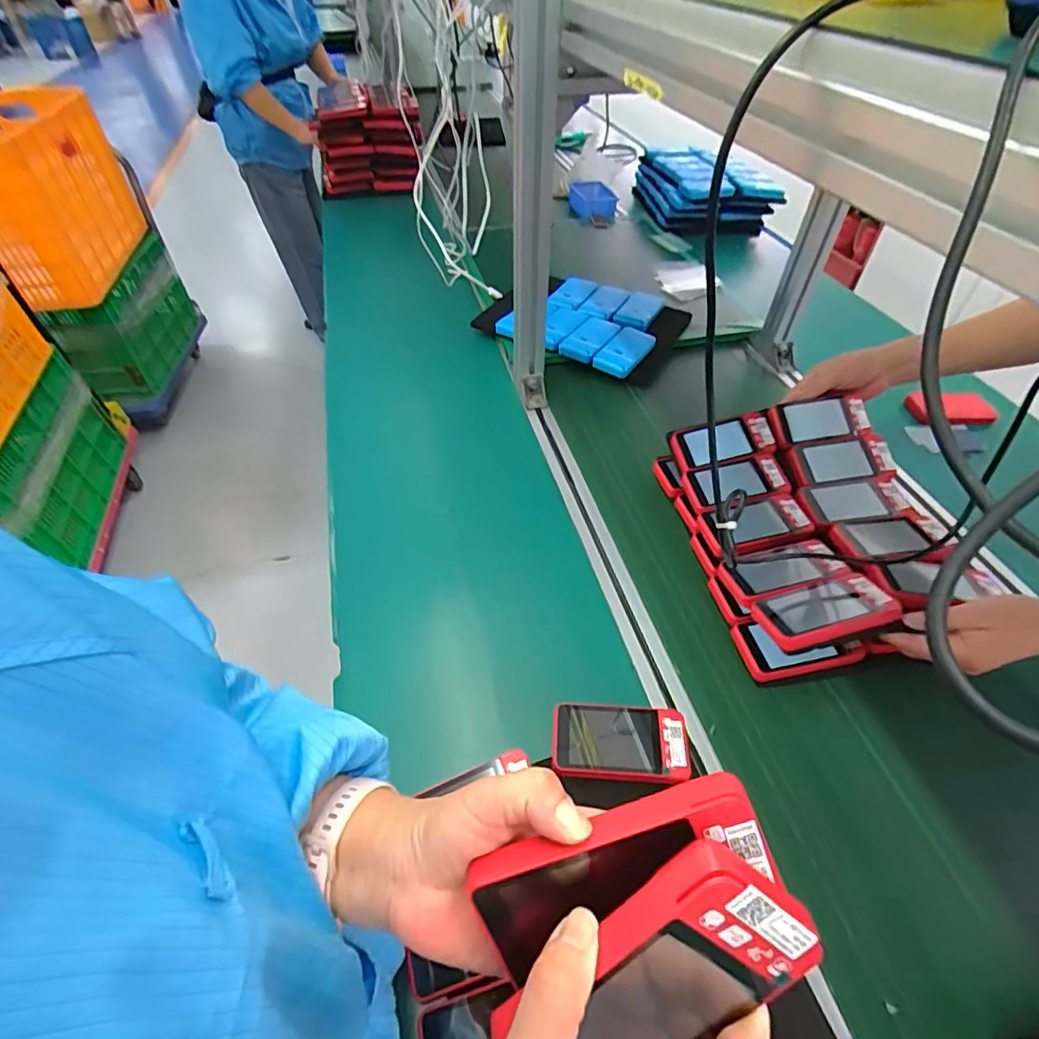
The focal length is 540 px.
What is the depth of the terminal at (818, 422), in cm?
69.7
